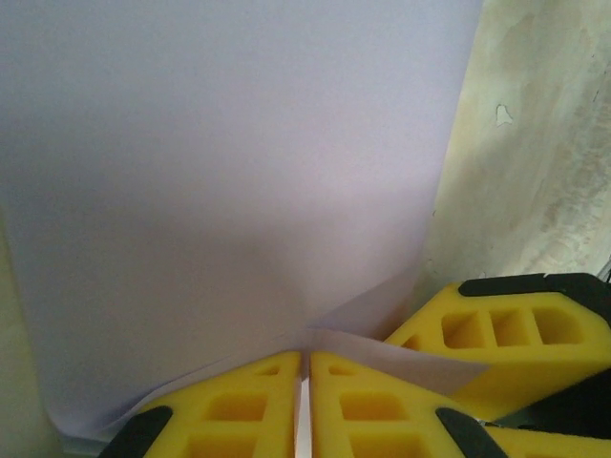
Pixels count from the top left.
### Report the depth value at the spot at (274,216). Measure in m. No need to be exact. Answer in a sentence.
The spot at (274,216) has a depth from the camera of 0.07 m.

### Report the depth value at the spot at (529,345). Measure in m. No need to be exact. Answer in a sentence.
The spot at (529,345) has a depth from the camera of 0.09 m.

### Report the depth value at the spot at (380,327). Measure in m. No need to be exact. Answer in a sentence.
The spot at (380,327) has a depth from the camera of 0.12 m.

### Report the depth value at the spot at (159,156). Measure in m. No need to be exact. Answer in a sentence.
The spot at (159,156) has a depth from the camera of 0.05 m.

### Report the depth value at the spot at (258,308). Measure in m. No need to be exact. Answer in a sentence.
The spot at (258,308) has a depth from the camera of 0.08 m.

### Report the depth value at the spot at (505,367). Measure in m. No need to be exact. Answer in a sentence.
The spot at (505,367) has a depth from the camera of 0.10 m.

